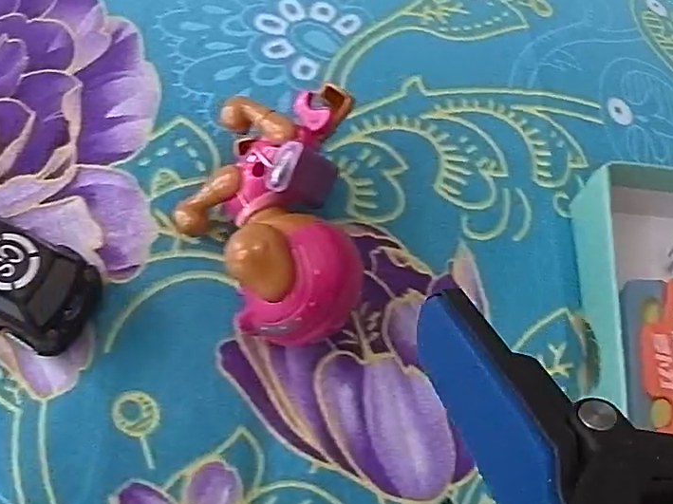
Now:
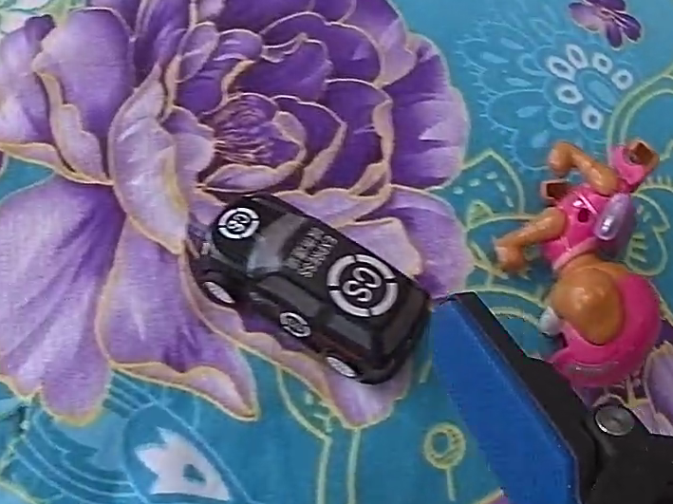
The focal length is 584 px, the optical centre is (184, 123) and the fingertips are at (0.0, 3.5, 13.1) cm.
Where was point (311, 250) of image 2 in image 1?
out of view
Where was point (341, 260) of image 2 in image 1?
out of view
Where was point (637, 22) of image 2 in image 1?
out of view
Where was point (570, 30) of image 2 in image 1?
out of view
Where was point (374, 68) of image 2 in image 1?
[68, 56]
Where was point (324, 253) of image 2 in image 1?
out of view
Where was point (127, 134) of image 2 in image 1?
out of view
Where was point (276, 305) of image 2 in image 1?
out of view
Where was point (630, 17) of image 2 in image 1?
out of view
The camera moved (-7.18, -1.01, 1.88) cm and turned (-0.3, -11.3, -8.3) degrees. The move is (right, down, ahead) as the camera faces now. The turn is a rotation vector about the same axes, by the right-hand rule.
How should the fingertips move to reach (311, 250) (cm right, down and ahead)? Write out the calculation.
Same point in image 1: out of view, so can't triangulate
Estimated depth ≈ 15.6 cm
Right of the camera ≈ 3.5 cm
Down from the camera ≈ 3.5 cm
Offset = (right, down, depth) − fingertips = (3.5, 3.5, 15.6) − (0.0, 3.5, 13.1) = (3.5, 0.0, 2.5) cm
Between the fingers? no
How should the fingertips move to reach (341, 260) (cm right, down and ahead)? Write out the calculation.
Same point in image 1: out of view, so can't triangulate
Estimated depth ≈ 15.3 cm
Right of the camera ≈ 4.3 cm
Down from the camera ≈ 3.8 cm
Offset = (right, down, depth) − fingertips = (4.3, 3.8, 15.3) − (0.0, 3.5, 13.1) = (4.3, 0.3, 2.2) cm
Between the fingers? no
